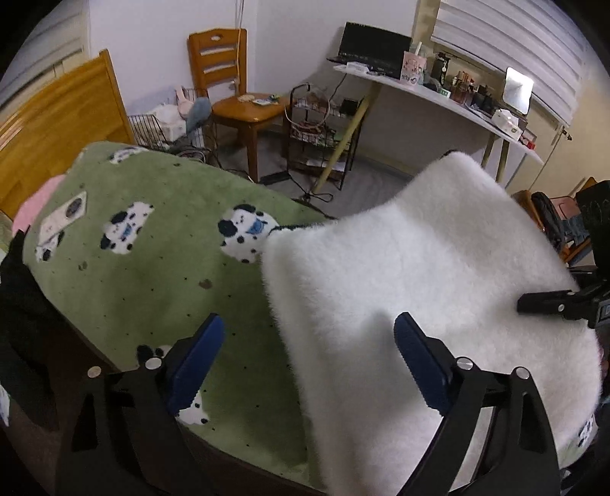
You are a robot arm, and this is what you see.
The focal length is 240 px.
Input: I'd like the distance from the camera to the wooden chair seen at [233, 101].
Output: Its depth is about 1047 millimeters.
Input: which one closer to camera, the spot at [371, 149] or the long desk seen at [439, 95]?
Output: That would be the long desk seen at [439, 95].
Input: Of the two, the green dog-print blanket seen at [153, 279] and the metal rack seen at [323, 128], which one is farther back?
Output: Looks like the metal rack.
